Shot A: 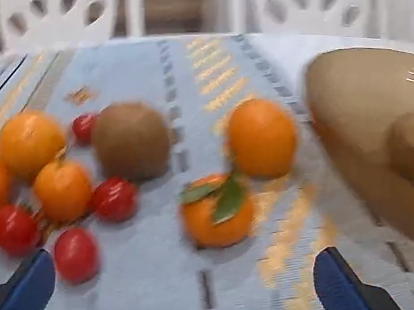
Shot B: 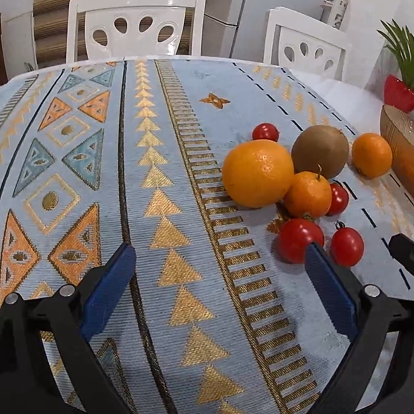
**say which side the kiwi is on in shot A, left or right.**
left

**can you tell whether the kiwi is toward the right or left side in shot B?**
right

